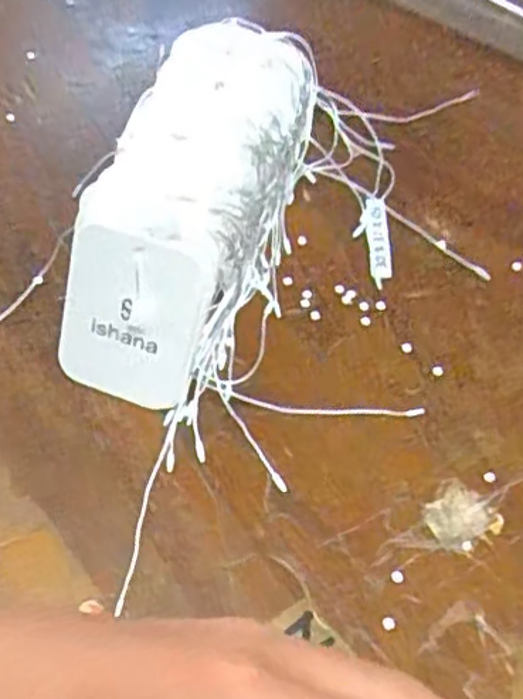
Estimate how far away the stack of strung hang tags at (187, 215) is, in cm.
33.3
